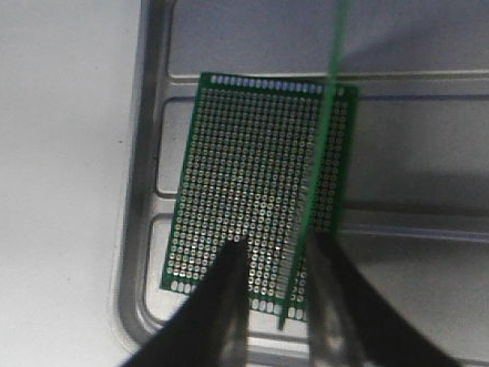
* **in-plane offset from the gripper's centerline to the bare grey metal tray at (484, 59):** Right 7 cm, then up 3 cm.
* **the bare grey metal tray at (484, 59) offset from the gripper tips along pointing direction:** 8 cm.
